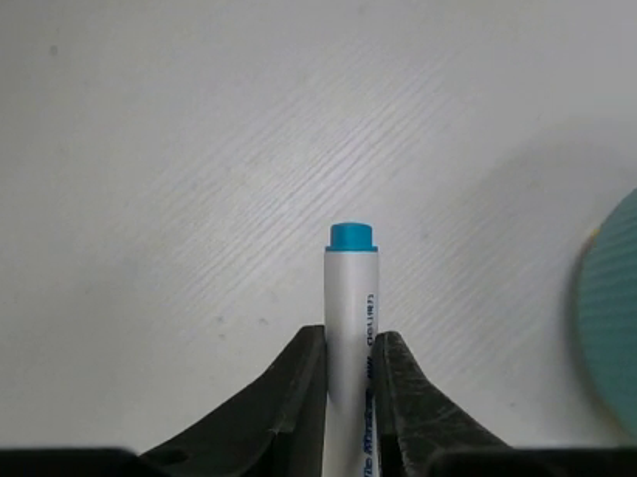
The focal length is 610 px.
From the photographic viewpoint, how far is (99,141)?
0.924 ft

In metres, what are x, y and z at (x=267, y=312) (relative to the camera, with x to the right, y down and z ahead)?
(-0.022, 0.033, 0.272)

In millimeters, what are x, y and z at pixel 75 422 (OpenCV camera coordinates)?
(-102, 77, 259)

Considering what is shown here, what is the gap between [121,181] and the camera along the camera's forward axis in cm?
27.9

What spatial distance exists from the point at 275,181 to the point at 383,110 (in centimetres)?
6.2

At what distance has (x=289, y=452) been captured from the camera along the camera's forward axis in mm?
80

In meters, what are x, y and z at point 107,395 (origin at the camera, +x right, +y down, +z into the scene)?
(-0.089, 0.067, 0.262)

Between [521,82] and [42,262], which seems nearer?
[42,262]

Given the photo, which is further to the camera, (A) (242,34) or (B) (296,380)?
(A) (242,34)

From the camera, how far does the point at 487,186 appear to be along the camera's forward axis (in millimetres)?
288

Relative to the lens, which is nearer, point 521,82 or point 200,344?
point 200,344

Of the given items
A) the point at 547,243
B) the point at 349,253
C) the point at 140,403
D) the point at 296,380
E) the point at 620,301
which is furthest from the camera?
the point at 547,243

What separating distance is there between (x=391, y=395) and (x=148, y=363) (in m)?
0.19

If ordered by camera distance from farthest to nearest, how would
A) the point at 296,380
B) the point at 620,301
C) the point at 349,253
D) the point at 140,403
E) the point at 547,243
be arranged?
the point at 547,243
the point at 140,403
the point at 620,301
the point at 349,253
the point at 296,380

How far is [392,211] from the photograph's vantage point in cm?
28.3

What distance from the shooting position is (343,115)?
0.953 feet

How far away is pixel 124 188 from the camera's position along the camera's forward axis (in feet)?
0.91

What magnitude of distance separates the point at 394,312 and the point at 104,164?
14.5 cm

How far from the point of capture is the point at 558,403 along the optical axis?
0.888ft

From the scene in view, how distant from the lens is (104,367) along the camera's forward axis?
10.40 inches

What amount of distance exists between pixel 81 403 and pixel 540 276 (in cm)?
21.3

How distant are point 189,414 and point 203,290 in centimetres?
5.4

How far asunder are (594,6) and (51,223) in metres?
0.28
